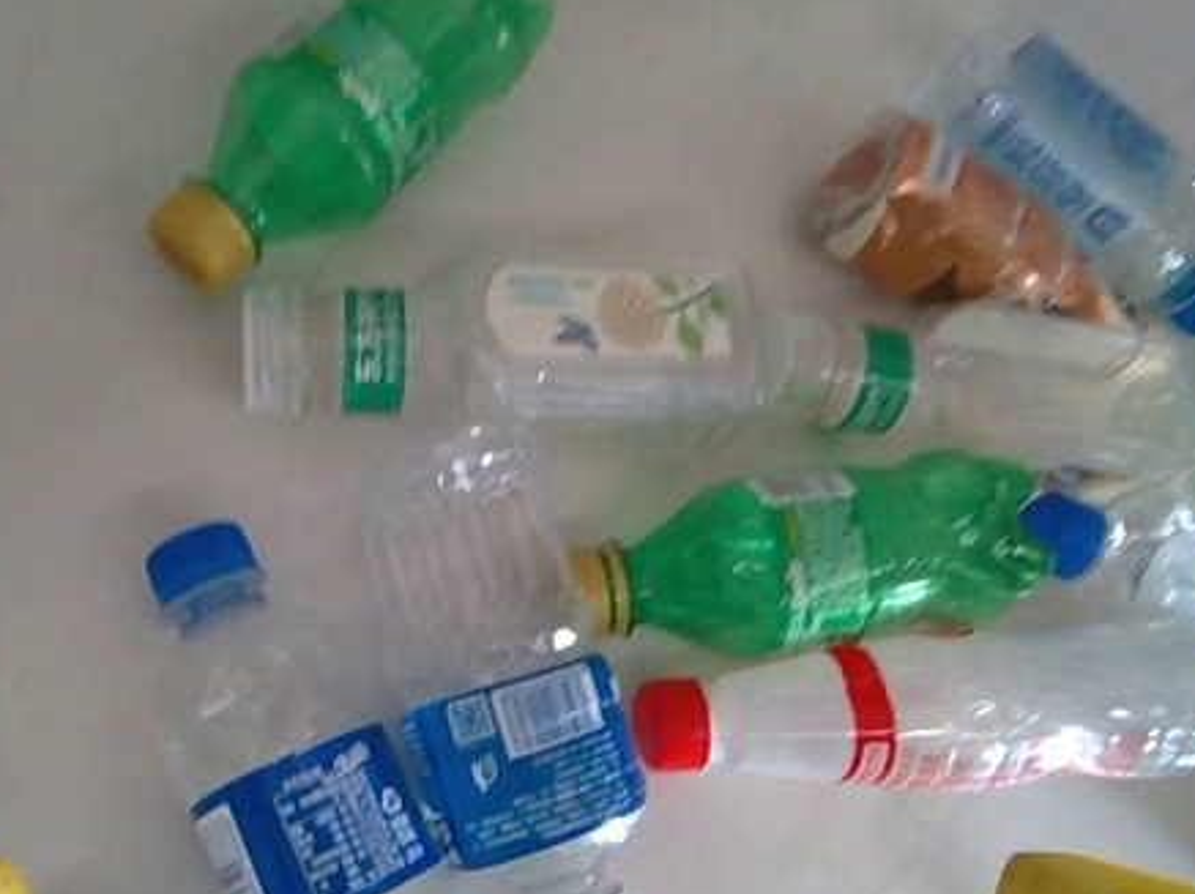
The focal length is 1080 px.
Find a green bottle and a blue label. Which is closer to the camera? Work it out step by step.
Green bottle: at (332, 118), depth ≈ 32.1 cm
Blue label: at (313, 835), depth ≈ 26.9 cm
Comparison: 26.9 < 32.1
Closer: blue label
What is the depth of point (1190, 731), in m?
0.360
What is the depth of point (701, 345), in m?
0.333
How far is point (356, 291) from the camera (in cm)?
33.1
